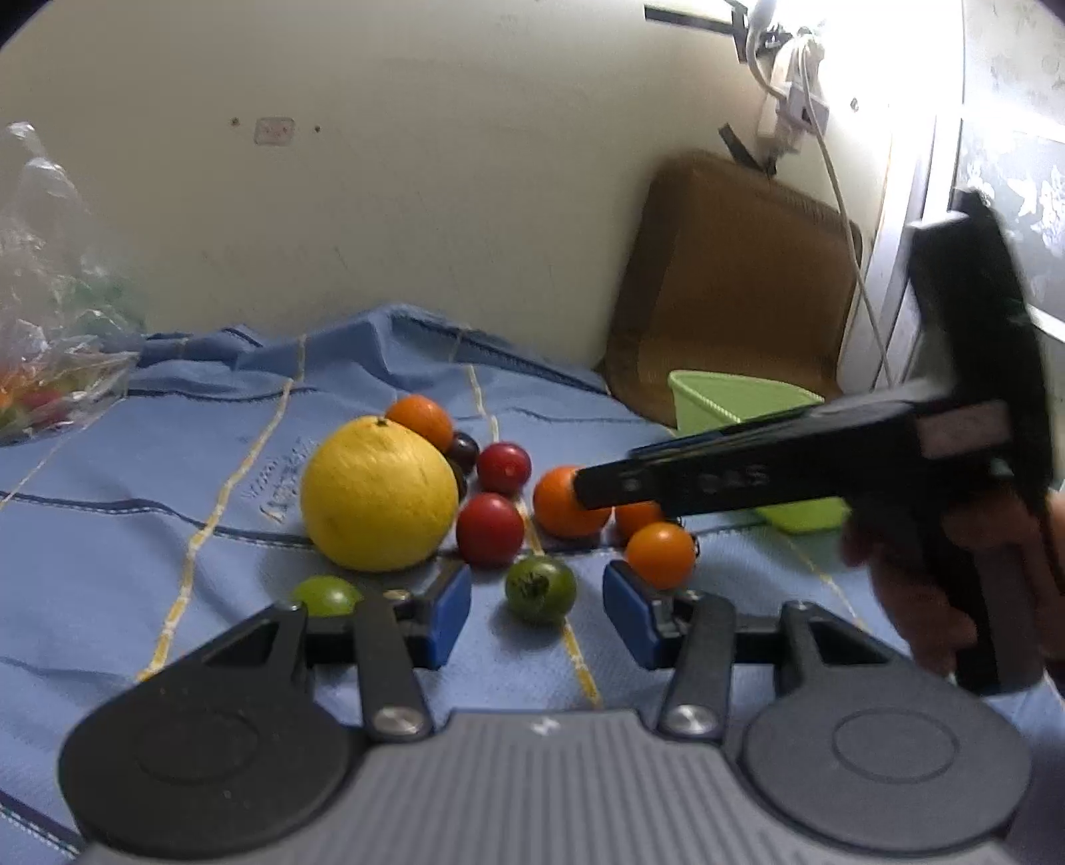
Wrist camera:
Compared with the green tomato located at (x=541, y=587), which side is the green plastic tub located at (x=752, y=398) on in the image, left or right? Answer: right
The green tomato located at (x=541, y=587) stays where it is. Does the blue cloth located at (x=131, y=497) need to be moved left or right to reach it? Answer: right
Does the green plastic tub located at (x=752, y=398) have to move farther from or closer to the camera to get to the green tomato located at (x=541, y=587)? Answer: closer
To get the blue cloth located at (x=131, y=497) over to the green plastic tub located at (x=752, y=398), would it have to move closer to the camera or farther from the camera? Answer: farther
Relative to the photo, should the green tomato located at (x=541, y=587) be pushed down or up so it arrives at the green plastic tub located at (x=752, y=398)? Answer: up
